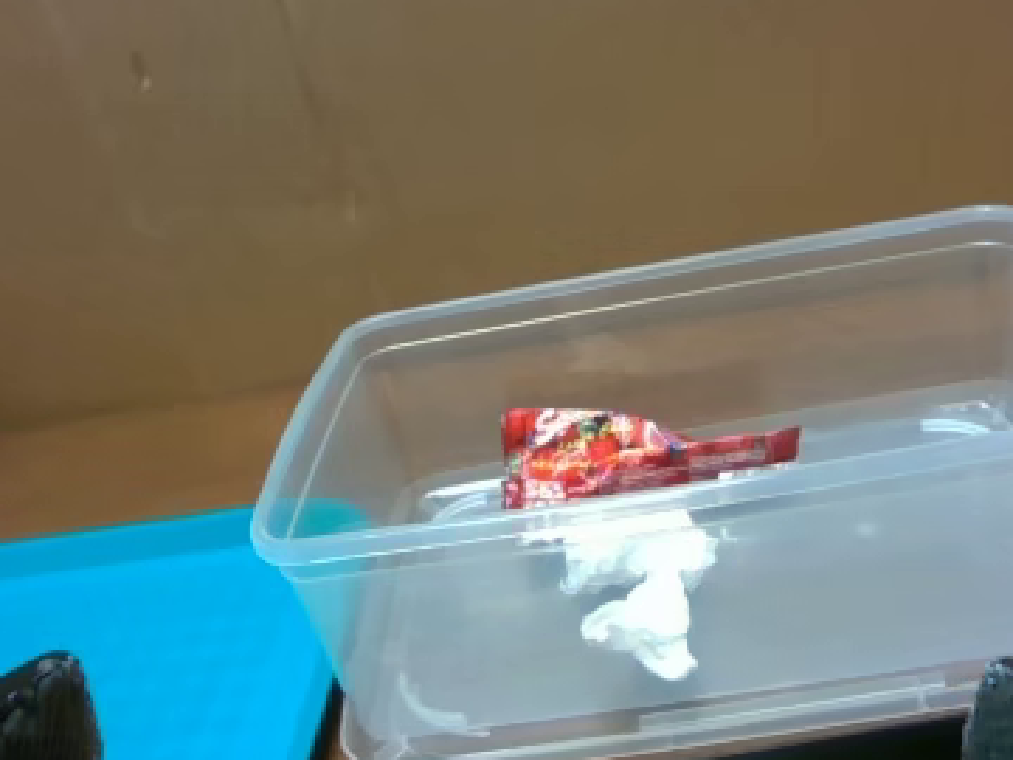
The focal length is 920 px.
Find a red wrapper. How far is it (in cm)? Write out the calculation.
Location: (581, 454)
Edge pixels: (507, 458), (792, 458)
Apparent size = 792 - 507 = 285 px
Actual size ≈ 12.8 cm
Distance from the camera = focal length × actual size / apparent size = 920 × 12.8 / 285 = 41.3 cm
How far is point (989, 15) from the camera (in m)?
0.526
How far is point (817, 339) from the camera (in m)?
0.436
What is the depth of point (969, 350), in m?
0.434
